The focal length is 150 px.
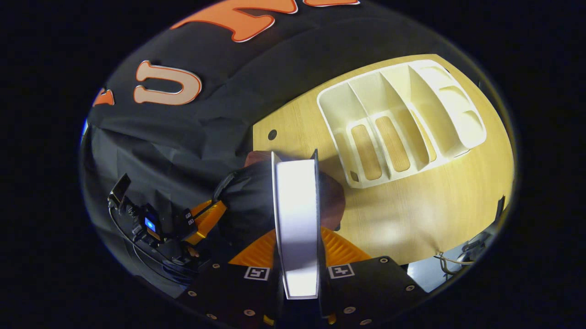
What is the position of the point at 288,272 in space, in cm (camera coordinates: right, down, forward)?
(-0.5, 10.8, 10.3)

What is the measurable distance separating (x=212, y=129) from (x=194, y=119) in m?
0.126

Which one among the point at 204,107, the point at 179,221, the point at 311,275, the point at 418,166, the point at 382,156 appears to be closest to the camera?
the point at 311,275

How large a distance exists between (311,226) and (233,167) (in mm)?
723

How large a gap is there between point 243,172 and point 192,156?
609 mm

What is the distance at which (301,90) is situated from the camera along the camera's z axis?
518mm

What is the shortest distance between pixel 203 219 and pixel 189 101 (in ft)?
1.673

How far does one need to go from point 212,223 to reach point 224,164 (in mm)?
577

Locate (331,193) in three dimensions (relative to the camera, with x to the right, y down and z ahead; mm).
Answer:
(92, 71, 351)

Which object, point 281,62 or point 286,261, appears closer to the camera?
point 286,261

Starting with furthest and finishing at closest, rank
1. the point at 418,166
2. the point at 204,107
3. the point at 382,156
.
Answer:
1. the point at 204,107
2. the point at 382,156
3. the point at 418,166

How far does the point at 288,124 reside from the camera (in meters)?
0.593

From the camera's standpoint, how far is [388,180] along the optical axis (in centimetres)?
31.7

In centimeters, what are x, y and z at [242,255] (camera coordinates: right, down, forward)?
(-3.7, 7.3, 8.6)

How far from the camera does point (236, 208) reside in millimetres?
255

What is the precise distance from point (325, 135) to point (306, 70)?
10.43 inches

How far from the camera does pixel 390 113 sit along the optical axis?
1.039ft

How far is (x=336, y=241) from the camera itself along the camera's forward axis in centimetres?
10.5

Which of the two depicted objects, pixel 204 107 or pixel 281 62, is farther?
pixel 204 107

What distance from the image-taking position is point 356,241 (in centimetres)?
33.6

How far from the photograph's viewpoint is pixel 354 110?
1.111 feet

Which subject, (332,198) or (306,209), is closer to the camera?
(306,209)

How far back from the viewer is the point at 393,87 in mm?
199
